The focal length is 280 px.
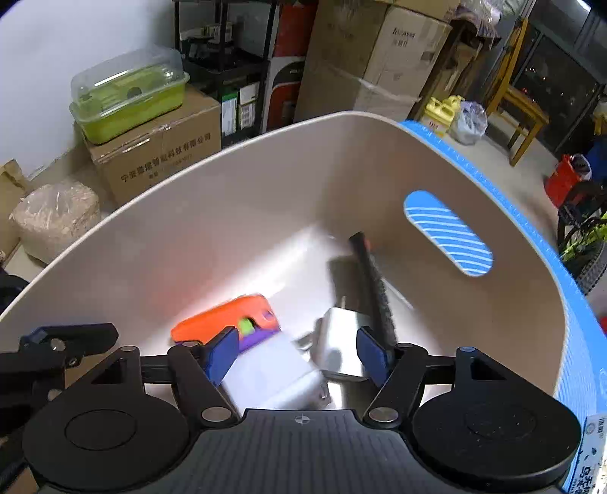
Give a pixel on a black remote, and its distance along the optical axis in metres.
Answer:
(372, 281), 0.203 metres

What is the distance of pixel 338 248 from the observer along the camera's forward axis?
24.7cm

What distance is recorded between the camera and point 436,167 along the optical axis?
0.538ft

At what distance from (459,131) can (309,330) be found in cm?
156.4

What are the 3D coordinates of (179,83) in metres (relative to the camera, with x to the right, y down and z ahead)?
(-0.330, -0.493, 0.588)

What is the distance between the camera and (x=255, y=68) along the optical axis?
2.364ft

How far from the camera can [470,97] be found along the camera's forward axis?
137.9 cm

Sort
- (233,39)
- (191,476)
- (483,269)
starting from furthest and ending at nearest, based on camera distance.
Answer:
(233,39), (483,269), (191,476)

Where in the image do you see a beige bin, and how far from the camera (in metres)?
[228, 213], 0.152 metres

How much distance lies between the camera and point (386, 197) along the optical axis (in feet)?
0.659

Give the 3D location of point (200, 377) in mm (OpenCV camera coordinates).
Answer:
(-30, 32, 74)

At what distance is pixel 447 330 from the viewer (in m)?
0.212

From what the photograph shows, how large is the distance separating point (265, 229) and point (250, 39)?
0.886 metres

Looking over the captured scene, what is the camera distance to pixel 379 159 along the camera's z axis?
184 mm

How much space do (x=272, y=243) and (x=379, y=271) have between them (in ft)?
0.313

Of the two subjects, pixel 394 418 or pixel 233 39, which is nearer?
pixel 394 418

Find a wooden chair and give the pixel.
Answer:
(520, 110)

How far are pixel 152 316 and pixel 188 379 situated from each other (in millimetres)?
106

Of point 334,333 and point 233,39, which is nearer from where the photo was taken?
point 334,333

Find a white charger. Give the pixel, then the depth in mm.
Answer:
(338, 342), 183 mm

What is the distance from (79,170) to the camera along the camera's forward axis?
744mm
